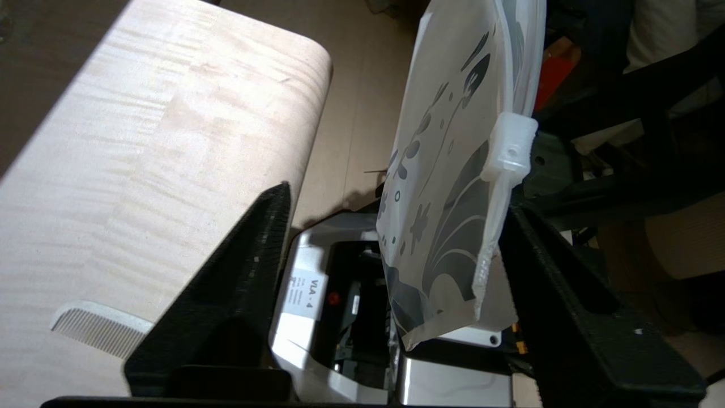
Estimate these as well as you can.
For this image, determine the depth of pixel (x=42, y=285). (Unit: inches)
9.7 inches.
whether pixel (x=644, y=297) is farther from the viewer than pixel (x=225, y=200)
Yes.
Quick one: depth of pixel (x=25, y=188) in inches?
10.6 inches.
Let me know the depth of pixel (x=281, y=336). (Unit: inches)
27.7 inches.
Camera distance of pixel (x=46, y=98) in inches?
11.8 inches.
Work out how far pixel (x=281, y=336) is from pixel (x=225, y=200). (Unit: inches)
18.4 inches.
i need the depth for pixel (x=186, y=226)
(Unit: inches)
11.4 inches.
